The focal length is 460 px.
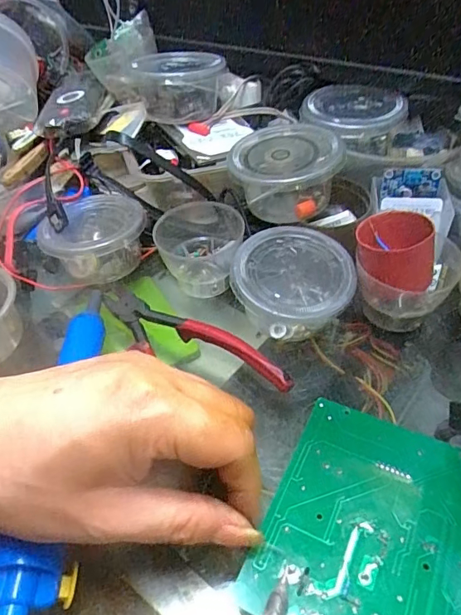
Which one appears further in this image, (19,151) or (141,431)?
(19,151)

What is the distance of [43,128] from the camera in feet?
1.245

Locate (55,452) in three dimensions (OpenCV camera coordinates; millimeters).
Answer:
(-64, 53, 169)

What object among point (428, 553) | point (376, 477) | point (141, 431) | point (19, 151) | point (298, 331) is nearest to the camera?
point (141, 431)

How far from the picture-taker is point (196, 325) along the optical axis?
0.989 ft

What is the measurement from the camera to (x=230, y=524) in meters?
0.196

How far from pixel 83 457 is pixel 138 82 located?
340mm

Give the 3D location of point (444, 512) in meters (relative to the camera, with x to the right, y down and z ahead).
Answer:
(0.099, 0.095, 0.215)

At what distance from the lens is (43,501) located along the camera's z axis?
17.3 cm

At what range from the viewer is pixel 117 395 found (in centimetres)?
17.8

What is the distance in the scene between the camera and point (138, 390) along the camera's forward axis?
179mm

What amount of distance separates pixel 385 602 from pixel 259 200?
0.829 ft

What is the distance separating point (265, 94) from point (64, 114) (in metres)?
0.175

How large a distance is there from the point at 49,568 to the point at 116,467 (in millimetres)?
75

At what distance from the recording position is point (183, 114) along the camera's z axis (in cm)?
37.3

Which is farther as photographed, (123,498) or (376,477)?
(376,477)

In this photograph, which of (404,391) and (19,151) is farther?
(19,151)

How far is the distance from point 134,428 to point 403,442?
0.145m

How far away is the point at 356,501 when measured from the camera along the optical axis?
0.222 metres

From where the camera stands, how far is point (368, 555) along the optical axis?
0.204 meters

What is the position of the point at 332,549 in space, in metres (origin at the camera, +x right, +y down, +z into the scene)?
(0.045, 0.107, 0.206)

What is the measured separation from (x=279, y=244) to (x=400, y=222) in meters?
0.079

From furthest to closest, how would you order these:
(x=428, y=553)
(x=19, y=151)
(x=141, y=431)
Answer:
1. (x=19, y=151)
2. (x=428, y=553)
3. (x=141, y=431)
